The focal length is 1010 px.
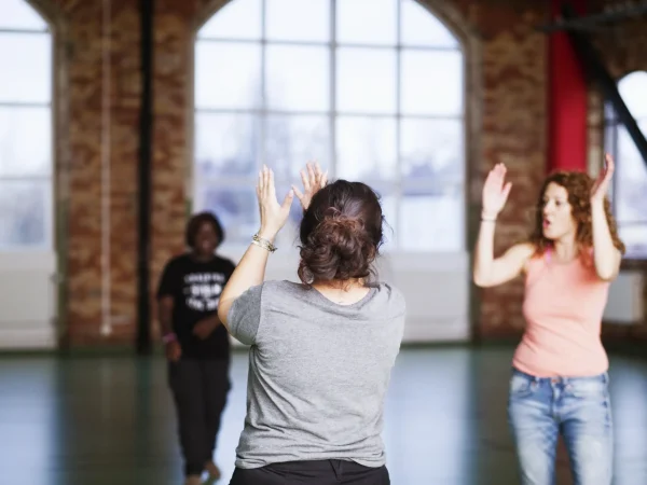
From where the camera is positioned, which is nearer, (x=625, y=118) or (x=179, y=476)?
(x=179, y=476)

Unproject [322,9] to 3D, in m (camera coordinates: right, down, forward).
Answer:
(-0.01, -2.61, 11.28)

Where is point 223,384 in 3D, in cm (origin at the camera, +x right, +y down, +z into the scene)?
(-48, 68, 482)

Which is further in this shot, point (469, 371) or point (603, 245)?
point (469, 371)

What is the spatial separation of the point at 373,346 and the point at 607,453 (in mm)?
1210

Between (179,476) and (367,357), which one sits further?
(179,476)

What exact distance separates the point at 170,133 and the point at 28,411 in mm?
4563

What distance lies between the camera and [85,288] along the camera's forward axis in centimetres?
1049

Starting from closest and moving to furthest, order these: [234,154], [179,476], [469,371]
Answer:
1. [179,476]
2. [469,371]
3. [234,154]

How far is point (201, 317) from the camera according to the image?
4773 mm

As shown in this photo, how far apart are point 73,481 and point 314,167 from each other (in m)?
3.08

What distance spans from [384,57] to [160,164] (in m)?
2.83

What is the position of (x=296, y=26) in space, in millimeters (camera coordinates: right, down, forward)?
(-303, -2386, 11148)

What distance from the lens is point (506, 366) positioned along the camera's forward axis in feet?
31.0

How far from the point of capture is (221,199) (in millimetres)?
10984

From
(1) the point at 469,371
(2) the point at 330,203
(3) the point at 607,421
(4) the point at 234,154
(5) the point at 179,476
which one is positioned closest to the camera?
(2) the point at 330,203

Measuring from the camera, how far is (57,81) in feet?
34.3

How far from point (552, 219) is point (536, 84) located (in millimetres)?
8932

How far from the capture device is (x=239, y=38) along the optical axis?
11.0m

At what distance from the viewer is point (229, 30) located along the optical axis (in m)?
11.0

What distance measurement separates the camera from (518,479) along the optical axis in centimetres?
490

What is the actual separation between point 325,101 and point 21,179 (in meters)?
3.38

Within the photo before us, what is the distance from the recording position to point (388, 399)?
741 centimetres
